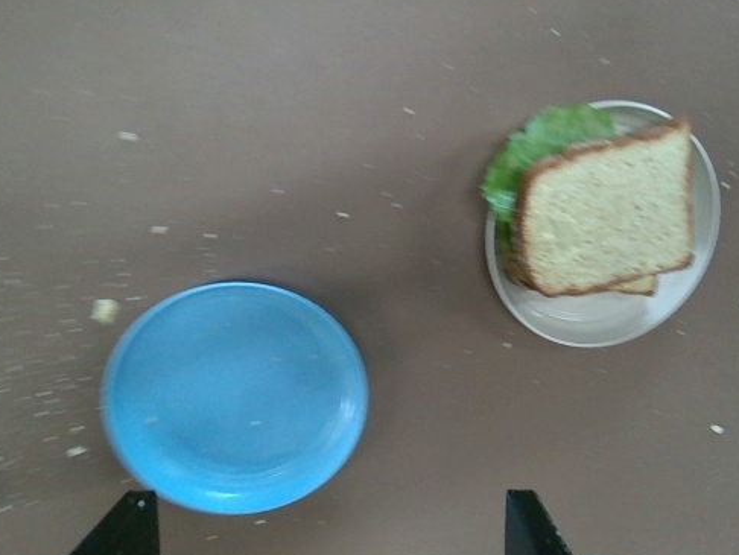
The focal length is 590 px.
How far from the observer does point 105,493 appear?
48.4cm

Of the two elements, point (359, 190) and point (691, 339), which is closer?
point (359, 190)

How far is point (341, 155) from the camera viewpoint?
17.48 inches

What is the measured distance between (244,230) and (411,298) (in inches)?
5.67

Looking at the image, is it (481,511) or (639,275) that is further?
(481,511)

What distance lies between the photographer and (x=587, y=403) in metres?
0.53

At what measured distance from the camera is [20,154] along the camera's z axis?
410 millimetres

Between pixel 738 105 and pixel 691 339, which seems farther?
pixel 691 339

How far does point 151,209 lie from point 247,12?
0.15 metres

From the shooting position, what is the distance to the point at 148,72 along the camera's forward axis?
1.341 ft

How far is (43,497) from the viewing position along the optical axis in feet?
1.56

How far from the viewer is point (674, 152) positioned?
16.91 inches

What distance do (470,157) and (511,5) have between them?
0.375ft

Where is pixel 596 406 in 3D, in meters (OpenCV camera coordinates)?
(0.208, 0.118, 0.536)

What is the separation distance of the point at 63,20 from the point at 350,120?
204 millimetres

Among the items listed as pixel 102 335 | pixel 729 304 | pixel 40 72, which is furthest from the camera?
pixel 729 304

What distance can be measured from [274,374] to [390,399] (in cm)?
10.1

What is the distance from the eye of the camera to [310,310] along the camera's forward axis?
452mm

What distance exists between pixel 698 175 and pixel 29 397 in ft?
1.85

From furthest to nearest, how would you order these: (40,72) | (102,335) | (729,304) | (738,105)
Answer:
(729,304), (738,105), (102,335), (40,72)

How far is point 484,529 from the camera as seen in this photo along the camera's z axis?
0.55 meters

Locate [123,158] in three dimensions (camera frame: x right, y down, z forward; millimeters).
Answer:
(-176, -85, 421)

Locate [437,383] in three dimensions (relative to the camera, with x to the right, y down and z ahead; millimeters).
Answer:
(58, 91, 505)
